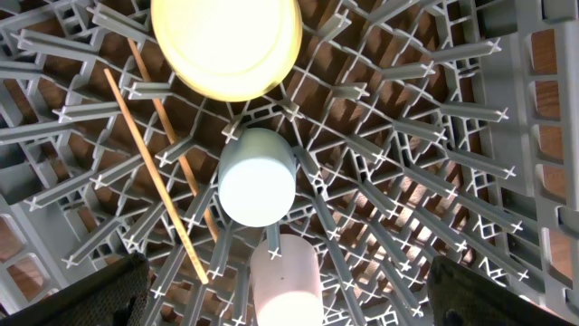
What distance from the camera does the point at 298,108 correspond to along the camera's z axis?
0.930 ft

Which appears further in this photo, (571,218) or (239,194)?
(571,218)

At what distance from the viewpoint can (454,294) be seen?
0.080 m

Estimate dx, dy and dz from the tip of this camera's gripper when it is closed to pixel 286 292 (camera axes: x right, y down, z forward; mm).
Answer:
(0, 77, 156)

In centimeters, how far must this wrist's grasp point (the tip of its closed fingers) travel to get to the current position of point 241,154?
13.8

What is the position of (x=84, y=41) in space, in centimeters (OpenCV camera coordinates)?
(-19.0, -11.3, 27.3)

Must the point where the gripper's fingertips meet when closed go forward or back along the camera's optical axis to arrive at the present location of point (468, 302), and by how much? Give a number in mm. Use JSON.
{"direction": "back", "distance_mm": 21}

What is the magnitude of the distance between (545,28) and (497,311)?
0.269 m

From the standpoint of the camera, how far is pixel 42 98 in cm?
28.8

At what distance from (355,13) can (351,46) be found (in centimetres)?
3.2

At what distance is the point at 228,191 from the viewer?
0.704 feet

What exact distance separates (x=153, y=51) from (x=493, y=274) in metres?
0.473

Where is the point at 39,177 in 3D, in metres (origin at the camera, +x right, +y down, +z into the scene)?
(-0.258, 0.017, 0.302)

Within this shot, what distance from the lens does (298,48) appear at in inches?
9.37

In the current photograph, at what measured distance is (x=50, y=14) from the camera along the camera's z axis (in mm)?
265

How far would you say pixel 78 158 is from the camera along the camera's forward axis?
1.005 feet

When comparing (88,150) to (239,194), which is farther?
(88,150)

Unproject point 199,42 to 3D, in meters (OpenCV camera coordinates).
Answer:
(-0.060, -0.082, 0.200)

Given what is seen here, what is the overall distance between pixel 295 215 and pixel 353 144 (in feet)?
0.331

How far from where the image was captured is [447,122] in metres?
0.318

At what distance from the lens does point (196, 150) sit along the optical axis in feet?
1.024

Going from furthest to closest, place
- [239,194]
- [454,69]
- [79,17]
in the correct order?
1. [454,69]
2. [79,17]
3. [239,194]

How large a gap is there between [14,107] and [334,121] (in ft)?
1.053

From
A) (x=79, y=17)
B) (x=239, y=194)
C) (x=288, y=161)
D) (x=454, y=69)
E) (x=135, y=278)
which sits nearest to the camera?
(x=135, y=278)

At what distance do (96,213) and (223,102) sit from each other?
0.584 ft

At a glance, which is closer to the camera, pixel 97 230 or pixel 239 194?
pixel 239 194

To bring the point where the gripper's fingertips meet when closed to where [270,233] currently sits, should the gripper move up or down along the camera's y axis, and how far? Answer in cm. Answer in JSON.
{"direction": "down", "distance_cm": 2.5}
